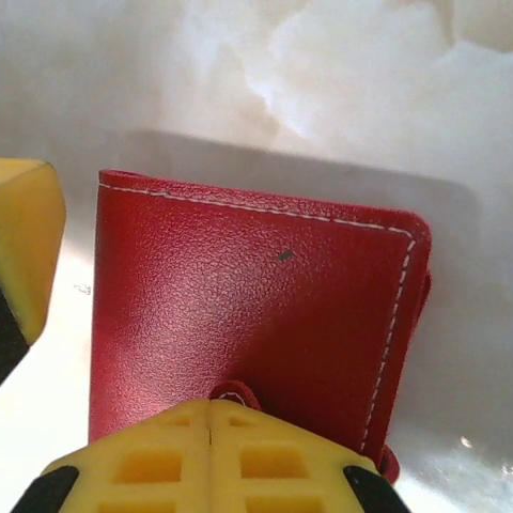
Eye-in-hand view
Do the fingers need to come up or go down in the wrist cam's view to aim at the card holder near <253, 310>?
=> up
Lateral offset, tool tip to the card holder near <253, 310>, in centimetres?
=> right: 0.8
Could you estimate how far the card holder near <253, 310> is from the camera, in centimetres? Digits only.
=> 8.5
